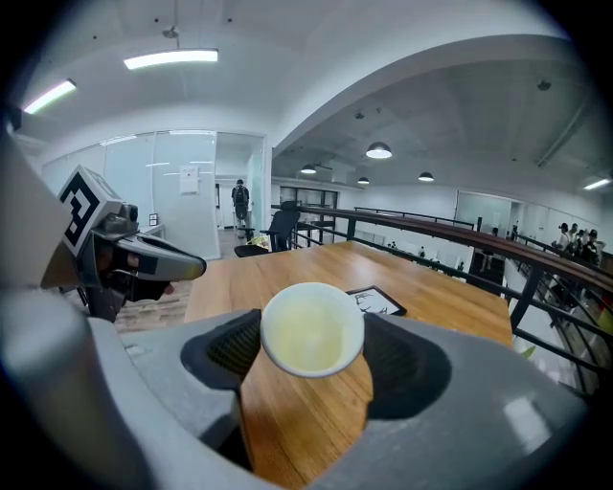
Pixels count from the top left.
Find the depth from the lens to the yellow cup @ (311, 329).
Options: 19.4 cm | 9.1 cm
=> 9.1 cm
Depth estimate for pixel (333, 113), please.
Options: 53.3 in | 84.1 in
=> 53.3 in
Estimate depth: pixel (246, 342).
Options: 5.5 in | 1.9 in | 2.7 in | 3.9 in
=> 2.7 in
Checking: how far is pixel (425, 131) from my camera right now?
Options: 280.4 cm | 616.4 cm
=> 280.4 cm
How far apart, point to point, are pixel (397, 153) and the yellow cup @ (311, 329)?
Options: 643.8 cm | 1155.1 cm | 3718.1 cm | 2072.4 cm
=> 643.8 cm
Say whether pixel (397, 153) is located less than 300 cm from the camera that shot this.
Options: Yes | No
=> No
